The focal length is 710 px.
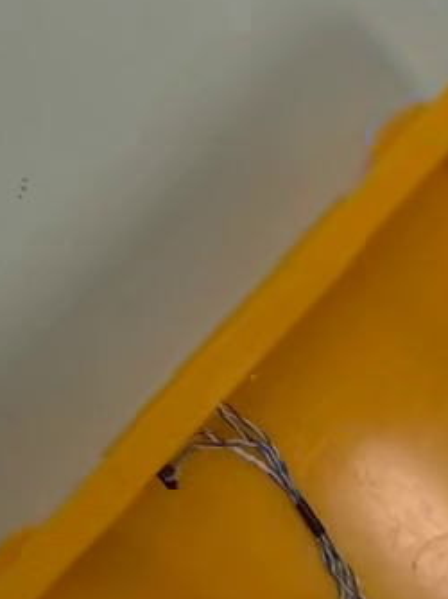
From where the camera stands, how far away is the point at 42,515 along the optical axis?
28.3 cm

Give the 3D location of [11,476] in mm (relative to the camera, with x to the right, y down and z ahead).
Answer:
(-86, 72, 280)

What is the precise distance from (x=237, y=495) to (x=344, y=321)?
0.090 m

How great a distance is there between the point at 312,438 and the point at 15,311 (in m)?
0.138

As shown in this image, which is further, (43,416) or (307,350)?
(307,350)

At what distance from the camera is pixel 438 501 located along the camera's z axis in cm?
32.5

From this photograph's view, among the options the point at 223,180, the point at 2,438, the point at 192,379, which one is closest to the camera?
the point at 192,379

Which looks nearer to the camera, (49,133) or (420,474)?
(49,133)

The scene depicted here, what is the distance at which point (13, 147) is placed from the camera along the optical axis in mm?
283

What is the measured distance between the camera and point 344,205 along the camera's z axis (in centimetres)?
24.7

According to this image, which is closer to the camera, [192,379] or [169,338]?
[192,379]

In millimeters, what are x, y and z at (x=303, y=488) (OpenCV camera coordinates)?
(35, 84, 309)

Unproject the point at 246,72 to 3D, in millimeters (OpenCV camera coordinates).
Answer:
(9, -94, 307)

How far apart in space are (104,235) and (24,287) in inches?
1.52

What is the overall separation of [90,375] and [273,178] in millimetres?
114

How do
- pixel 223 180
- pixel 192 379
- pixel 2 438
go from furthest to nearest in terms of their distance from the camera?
pixel 223 180 → pixel 2 438 → pixel 192 379

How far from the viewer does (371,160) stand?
0.320 meters

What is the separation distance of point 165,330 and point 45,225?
0.065m

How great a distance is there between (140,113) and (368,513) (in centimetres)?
20.0

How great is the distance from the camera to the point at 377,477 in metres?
0.317

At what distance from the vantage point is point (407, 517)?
0.321 m

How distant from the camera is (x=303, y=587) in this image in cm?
30.8

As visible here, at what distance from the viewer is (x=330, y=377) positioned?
31.3 cm
